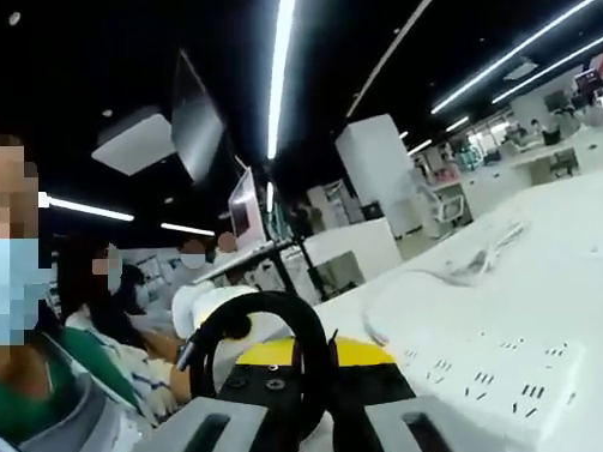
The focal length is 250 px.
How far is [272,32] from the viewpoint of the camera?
1.78 m

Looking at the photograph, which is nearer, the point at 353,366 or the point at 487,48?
the point at 353,366

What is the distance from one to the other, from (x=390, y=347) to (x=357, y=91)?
404.2 centimetres

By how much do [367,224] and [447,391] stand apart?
6.347ft

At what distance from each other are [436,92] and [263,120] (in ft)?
10.99

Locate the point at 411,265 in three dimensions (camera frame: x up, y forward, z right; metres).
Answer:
(-0.097, 0.573, 0.268)

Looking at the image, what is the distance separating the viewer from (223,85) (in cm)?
247.7

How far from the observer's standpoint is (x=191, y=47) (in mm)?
1734

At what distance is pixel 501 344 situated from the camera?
6.66 inches

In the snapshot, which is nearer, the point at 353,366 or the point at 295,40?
the point at 353,366

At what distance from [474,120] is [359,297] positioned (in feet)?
17.16

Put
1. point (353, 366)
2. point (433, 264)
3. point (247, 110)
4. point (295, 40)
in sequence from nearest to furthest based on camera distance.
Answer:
point (353, 366)
point (433, 264)
point (295, 40)
point (247, 110)

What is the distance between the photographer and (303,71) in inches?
107.96

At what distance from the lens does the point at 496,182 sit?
1.95 meters

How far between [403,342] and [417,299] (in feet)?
0.41

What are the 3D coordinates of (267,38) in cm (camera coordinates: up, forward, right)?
(182.9, 197.3, -36.1)

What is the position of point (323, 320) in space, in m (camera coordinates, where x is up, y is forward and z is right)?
(-0.190, 0.482, 0.042)

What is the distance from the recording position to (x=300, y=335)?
10.2 cm

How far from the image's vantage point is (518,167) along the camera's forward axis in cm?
170.4

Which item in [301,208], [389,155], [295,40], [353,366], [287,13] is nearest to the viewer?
[353,366]

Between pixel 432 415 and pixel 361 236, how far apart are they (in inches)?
79.87

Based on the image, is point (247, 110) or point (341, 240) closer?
point (341, 240)

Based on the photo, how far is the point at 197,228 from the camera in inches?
200.38
